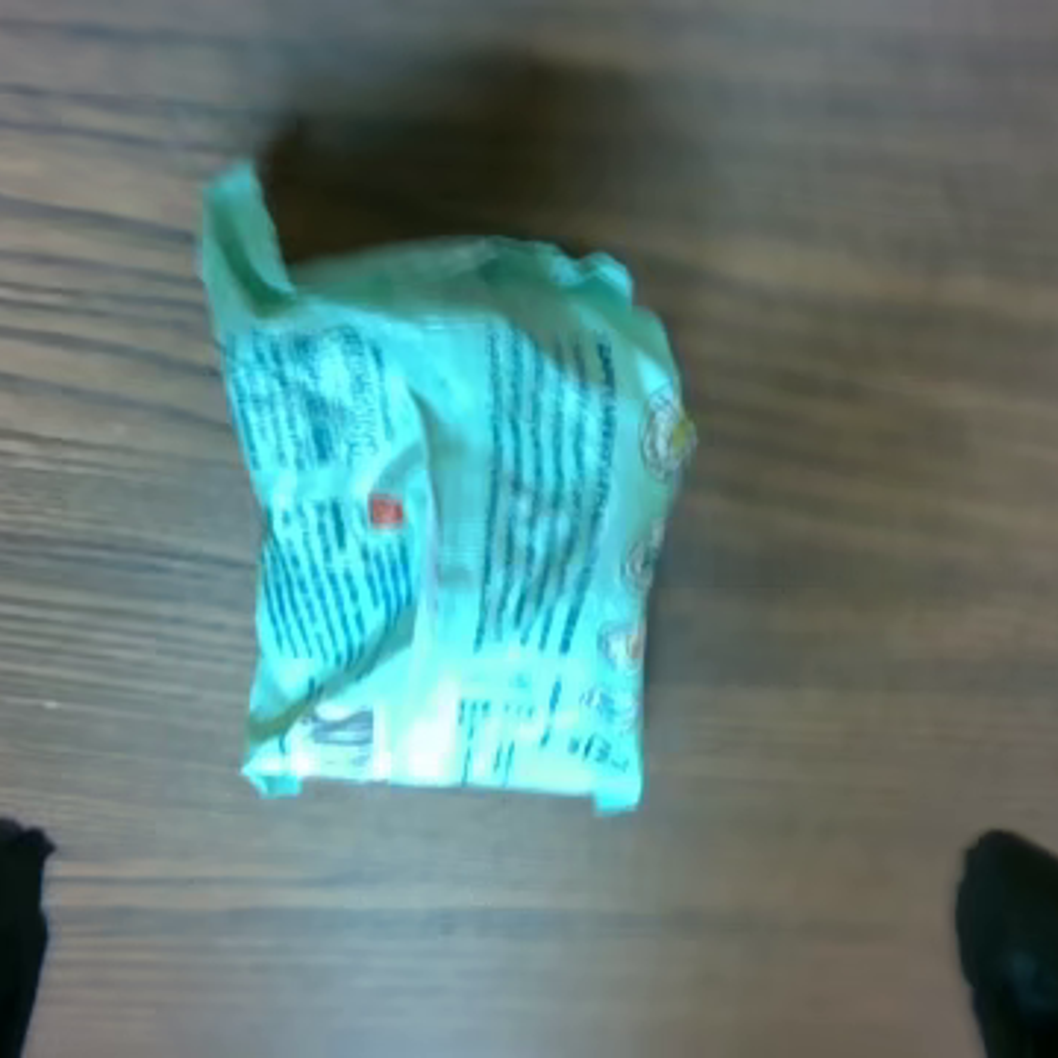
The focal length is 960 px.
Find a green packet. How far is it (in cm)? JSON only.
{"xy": [462, 427], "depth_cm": 12.7}
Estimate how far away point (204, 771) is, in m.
0.211
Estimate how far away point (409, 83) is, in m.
0.135
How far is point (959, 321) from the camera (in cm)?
15.3
